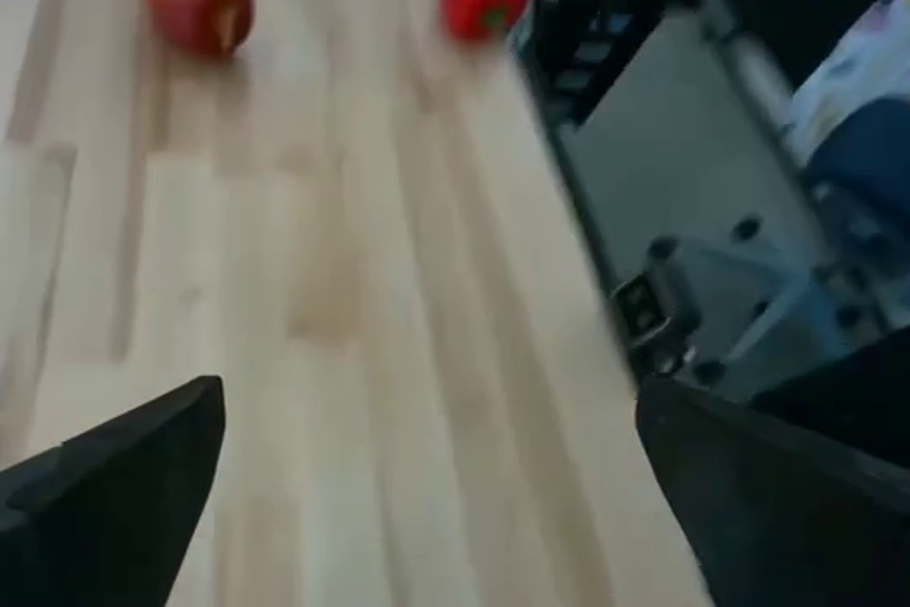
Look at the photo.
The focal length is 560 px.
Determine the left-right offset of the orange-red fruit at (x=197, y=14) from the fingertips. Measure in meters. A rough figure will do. About 0.14 m to the left.
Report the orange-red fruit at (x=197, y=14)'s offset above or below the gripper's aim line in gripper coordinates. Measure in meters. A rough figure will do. The gripper should go 0.11 m up.
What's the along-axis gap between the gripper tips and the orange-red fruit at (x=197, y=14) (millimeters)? 341 mm along the approach axis.
